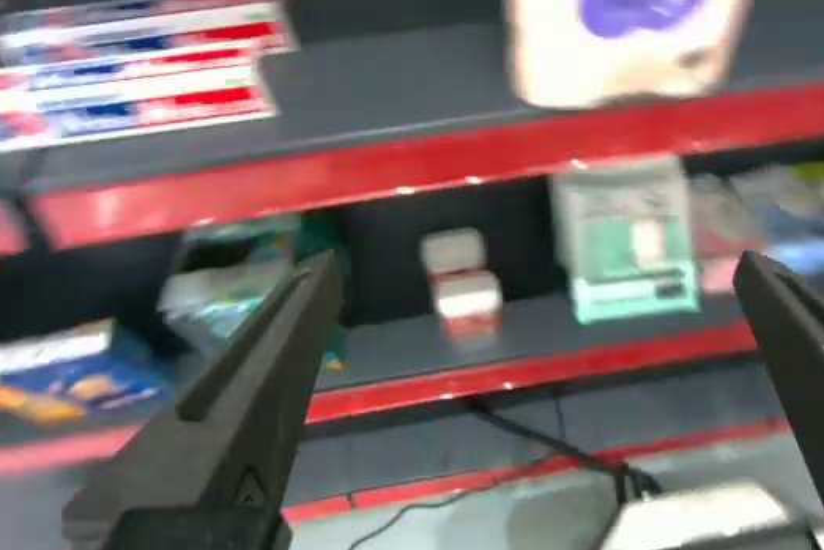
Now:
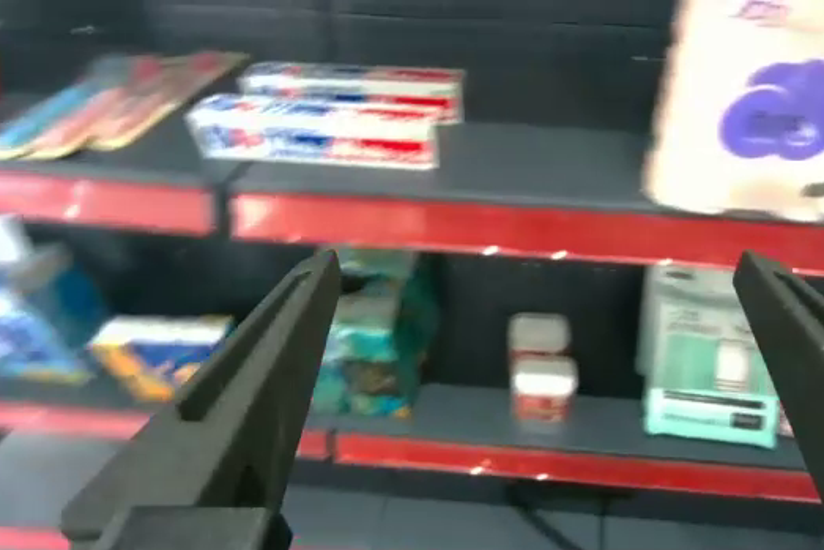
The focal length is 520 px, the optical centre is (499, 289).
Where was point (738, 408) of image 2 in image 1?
[659, 281]
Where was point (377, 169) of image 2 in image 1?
[204, 128]
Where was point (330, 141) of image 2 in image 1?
[133, 107]
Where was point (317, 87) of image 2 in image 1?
[98, 36]
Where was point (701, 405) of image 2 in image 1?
[625, 285]
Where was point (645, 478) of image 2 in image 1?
[584, 365]
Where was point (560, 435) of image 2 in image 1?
[497, 346]
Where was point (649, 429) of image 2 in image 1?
[582, 319]
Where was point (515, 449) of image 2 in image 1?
[456, 372]
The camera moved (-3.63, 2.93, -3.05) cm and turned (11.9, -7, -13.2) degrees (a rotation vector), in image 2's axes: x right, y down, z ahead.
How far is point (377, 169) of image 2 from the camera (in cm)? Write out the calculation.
Same point in image 1: (204, 128)
Lens distortion: small
With the camera's turn undone = (204, 128) rotated by (-11.9, 7, 13.2) degrees = (322, 196)
Disparity in x = 322 − 377 = -55 px
Pixels from centre = 322 − 499 = -177 px
Depth = (focal length × move right − pixels from centre × move ahead) / disparity = (520 × (-3.63) − (-177) × (-3.05)) / (-55) = (-1887.6 − 539.85) / (-55) = -2427.45 / (-55) = 44.1 cm
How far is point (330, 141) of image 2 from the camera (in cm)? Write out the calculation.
Same point in image 1: (133, 107)
Lens distortion: small
With the camera's turn undone = (133, 107) rotated by (-11.9, 7, 13.2) degrees = (271, 168)
Disparity in x = 271 − 330 = -59 px
Pixels from centre = 271 − 499 = -228 px
Depth = (focal length × move right − pixels from centre × move ahead) / disparity = (520 × (-3.63) − (-228) × (-3.05)) / (-59) = (-1887.6 − 695.4) / (-59) = -2583 / (-59) = 43.8 cm
